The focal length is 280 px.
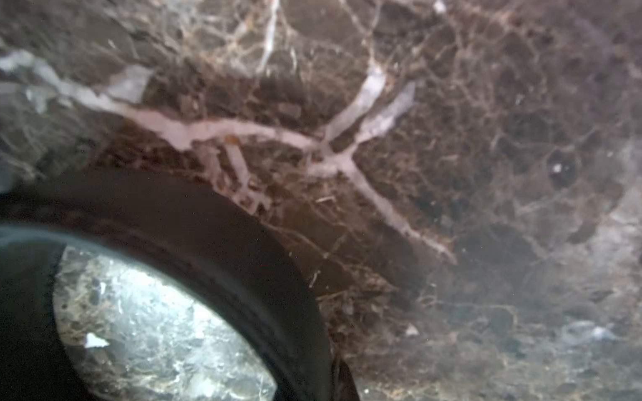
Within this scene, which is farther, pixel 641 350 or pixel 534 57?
pixel 641 350

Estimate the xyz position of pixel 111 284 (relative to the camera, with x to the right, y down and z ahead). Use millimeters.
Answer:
(-68, 26, 88)

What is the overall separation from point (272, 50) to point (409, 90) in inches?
1.44

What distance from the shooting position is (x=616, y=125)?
78 mm

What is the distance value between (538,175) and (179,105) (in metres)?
0.100

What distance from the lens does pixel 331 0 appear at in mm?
70

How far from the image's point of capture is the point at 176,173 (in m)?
0.080

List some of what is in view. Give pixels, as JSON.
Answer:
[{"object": "belt", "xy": [226, 245]}]

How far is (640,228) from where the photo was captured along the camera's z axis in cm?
8.4

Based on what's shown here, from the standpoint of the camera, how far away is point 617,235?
0.277ft

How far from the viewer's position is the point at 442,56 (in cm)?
7.3

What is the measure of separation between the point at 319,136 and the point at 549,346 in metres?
0.099

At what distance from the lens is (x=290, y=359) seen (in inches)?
2.38

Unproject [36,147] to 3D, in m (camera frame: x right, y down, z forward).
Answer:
(-0.081, -0.014, 0.078)

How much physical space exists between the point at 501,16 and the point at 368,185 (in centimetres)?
4.9

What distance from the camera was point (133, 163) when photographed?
7.9 centimetres

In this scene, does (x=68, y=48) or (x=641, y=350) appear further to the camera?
(x=641, y=350)
